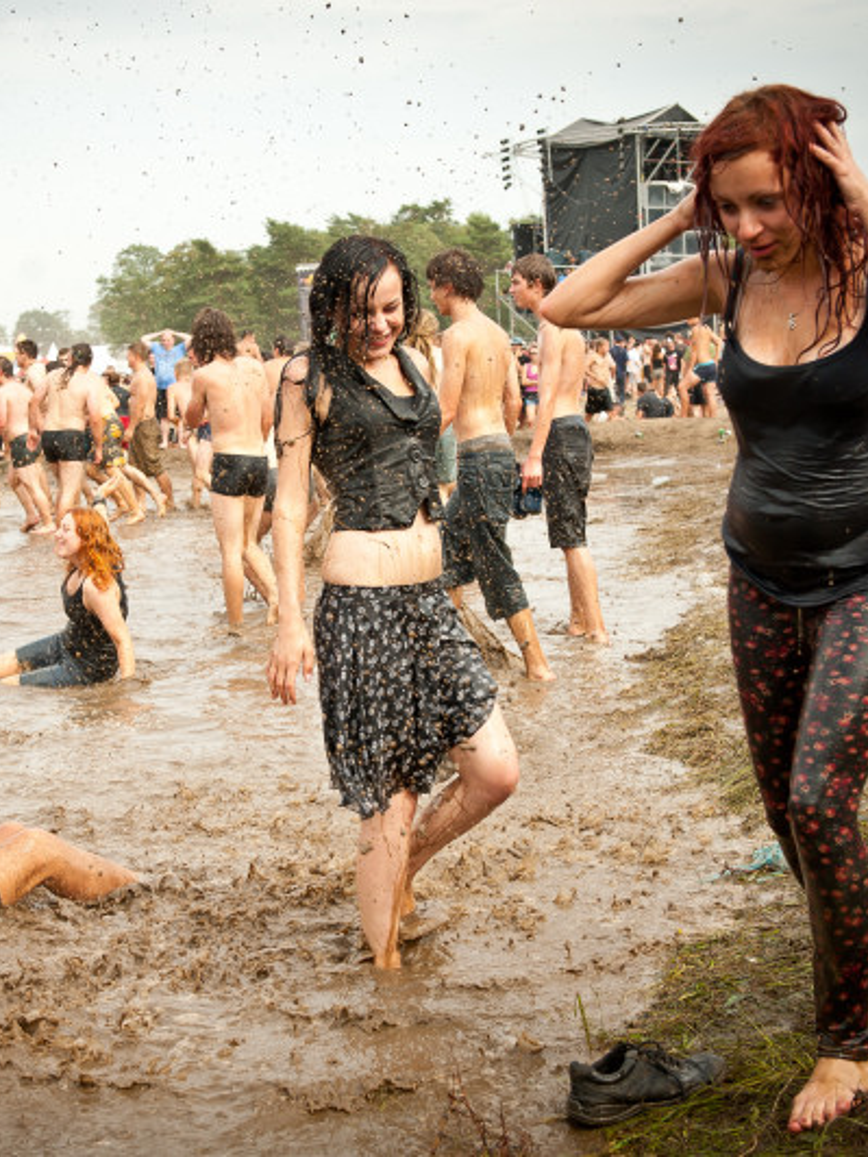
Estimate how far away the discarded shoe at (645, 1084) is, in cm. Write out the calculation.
Edge pixels: (566, 1113), (724, 1059)
Real span across the line of sight ≈ 35.3 cm
Span in the image = √((724 - 566)² + (1113 - 1059)²) = 167 px
Focal length ≈ 1430 px
Depth = focal length · real span / span in the image = 1430 · 35.3 / 167 = 302.3 cm
